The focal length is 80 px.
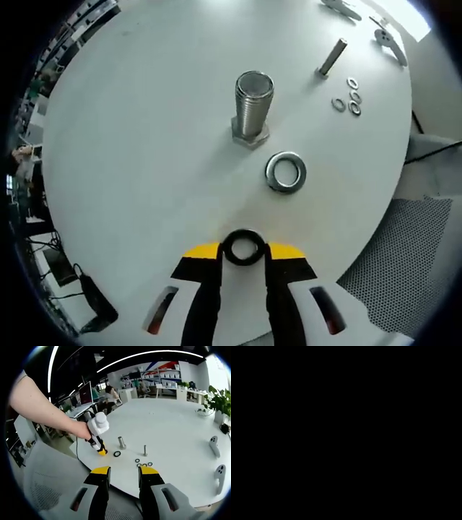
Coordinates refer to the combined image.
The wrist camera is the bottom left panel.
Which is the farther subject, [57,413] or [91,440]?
[91,440]

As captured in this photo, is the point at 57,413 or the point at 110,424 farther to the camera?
the point at 110,424

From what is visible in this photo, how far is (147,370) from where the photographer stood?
3.626 metres

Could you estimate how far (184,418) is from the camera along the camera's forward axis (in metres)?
0.432

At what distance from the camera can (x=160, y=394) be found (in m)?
3.936

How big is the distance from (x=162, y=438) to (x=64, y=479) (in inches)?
19.05

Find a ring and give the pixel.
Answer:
[117,453]

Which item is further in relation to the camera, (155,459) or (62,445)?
(62,445)

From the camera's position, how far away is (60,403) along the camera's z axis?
3.497 meters

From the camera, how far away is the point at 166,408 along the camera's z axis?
25.16 inches

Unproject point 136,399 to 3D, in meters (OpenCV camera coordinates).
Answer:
(0.245, -0.566, 1.174)

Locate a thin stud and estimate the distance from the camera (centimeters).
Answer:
(145, 450), 28.2 centimeters

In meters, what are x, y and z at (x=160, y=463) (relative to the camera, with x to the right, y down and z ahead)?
(0.153, 0.116, 0.255)

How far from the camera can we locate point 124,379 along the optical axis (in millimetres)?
3949

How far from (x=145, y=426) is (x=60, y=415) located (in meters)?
0.456

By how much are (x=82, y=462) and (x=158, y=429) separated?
0.479m

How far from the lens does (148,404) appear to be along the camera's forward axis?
0.808 meters

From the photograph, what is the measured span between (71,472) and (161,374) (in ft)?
18.376

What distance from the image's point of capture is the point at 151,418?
0.536 metres
